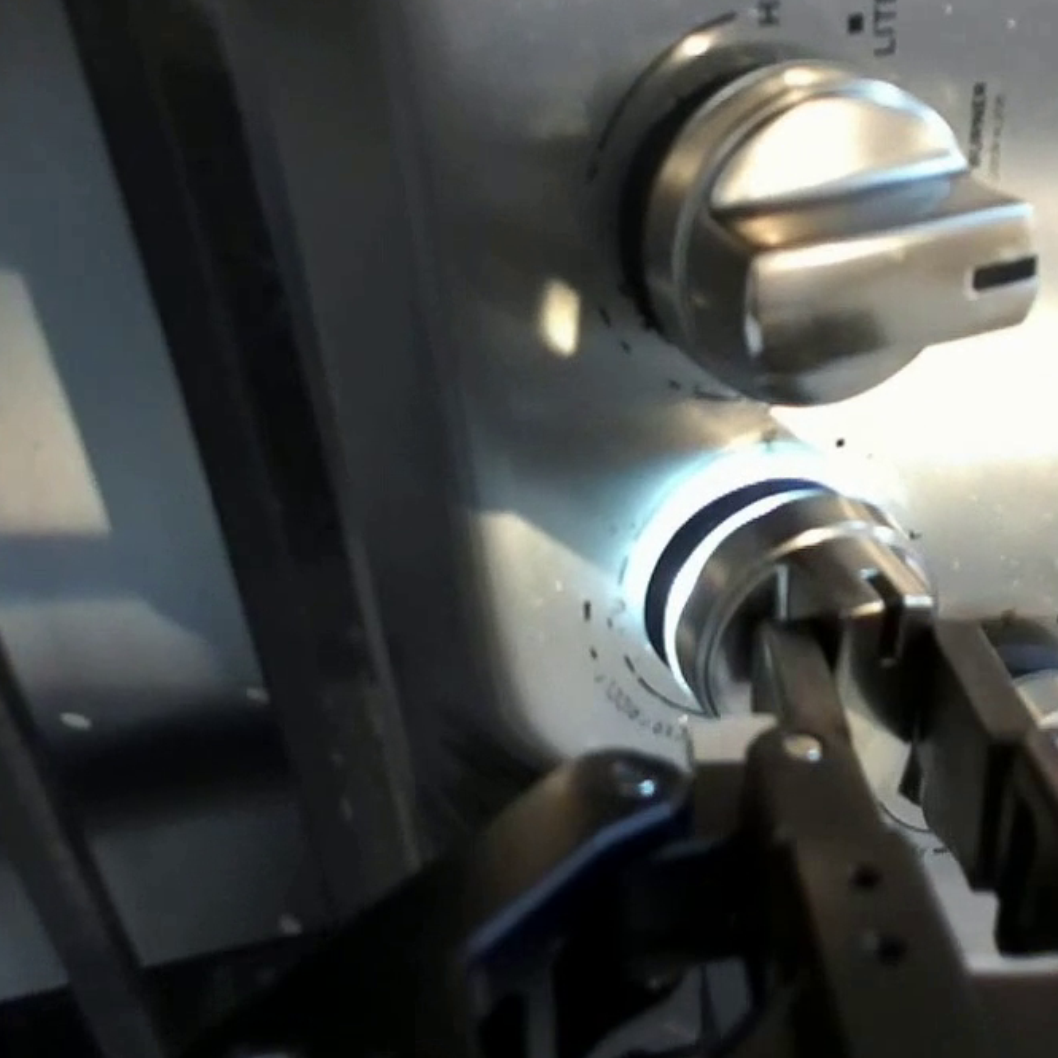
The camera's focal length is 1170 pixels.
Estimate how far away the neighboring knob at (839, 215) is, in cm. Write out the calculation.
True span ≈ 4.3 cm
Edge pixels: (647, 300), (966, 159)
Span in pixels = sqrt((966 - 647)^2 + (300 - 159)^2) = 349 px
Distance = focal length * true span / span in pixels = 1170 * 4.3 / 349 = 14.4 cm
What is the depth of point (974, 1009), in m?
0.08
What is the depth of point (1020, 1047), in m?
0.09
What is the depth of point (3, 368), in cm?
18.8
